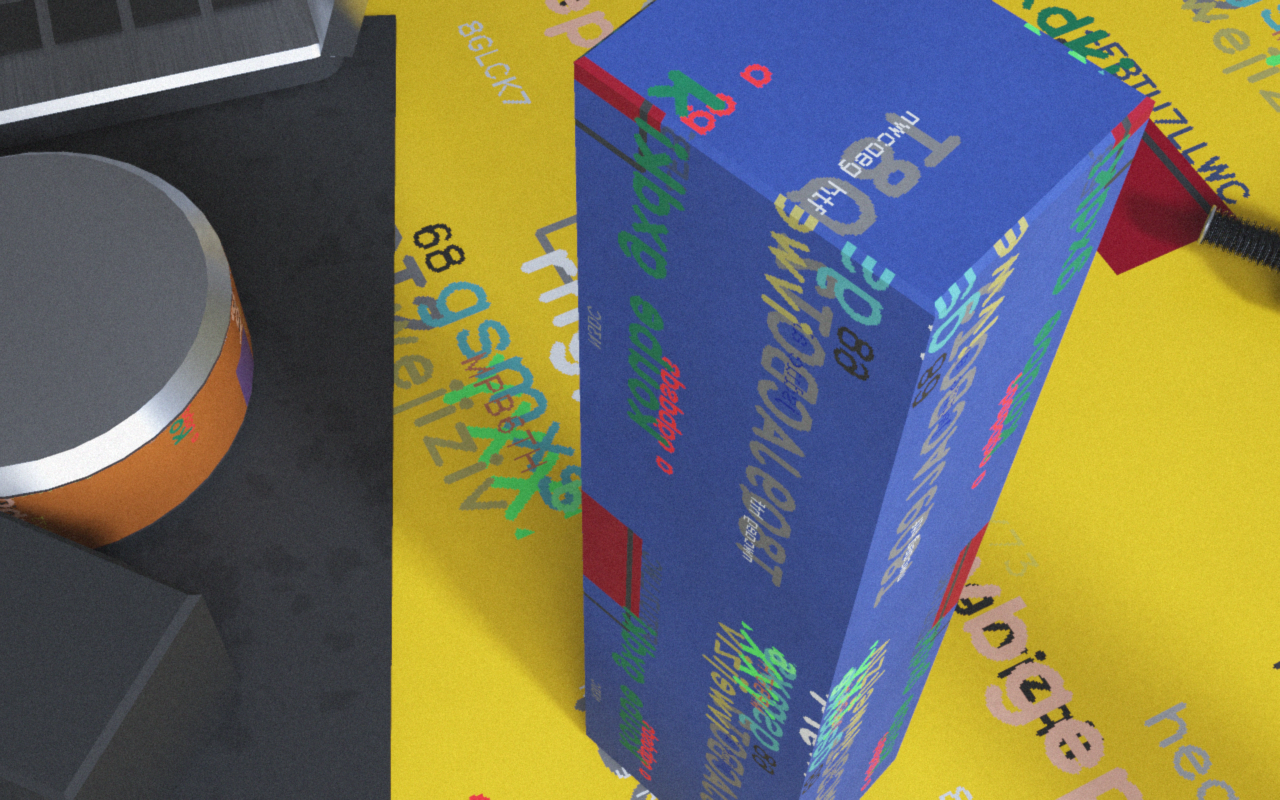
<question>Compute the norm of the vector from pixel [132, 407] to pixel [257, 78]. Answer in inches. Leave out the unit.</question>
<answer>4.5</answer>
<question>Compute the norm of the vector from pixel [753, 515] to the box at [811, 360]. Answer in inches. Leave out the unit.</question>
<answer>1.6</answer>
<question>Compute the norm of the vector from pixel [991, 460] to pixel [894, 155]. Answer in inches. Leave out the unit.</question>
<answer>2.6</answer>
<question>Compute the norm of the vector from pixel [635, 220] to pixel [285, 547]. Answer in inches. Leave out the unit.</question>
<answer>7.3</answer>
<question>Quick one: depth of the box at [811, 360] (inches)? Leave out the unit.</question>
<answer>7.3</answer>
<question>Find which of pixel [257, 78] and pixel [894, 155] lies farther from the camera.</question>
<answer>pixel [257, 78]</answer>
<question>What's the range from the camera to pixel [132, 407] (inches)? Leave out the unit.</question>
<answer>13.1</answer>
